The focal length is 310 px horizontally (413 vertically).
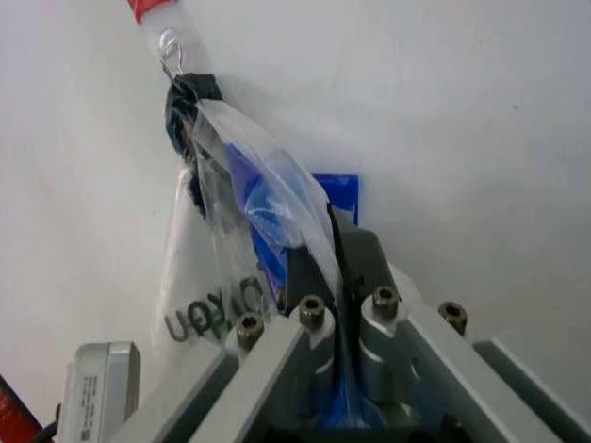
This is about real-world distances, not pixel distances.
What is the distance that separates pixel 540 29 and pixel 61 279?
62.9 cm

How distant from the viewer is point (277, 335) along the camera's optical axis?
0.259 ft

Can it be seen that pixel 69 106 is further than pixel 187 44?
Yes

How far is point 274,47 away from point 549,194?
23.9cm

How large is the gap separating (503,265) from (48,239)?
588 mm

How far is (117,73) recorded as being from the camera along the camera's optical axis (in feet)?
1.042

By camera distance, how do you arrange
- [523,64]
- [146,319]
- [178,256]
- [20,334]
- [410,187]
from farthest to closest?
[20,334] → [146,319] → [178,256] → [410,187] → [523,64]

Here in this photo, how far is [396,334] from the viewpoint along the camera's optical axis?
85mm

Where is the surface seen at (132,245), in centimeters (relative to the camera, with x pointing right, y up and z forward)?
(-21.6, -2.4, 40.3)

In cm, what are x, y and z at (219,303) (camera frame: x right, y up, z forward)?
(-8.4, -6.7, 33.5)

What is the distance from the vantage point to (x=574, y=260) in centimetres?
25.0

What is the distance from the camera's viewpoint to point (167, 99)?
0.920ft

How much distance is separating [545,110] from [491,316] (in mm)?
144

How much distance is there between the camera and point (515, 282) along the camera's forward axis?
10.63 inches

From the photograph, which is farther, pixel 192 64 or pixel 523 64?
pixel 192 64

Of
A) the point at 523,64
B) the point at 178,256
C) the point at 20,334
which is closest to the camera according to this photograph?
the point at 523,64

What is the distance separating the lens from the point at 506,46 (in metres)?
0.216

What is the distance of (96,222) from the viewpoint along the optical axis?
1.345ft

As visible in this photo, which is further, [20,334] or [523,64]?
[20,334]

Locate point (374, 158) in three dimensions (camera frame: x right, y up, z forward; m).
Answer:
(0.070, 0.041, 0.270)

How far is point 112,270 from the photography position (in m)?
0.435

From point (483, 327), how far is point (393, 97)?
0.188 meters
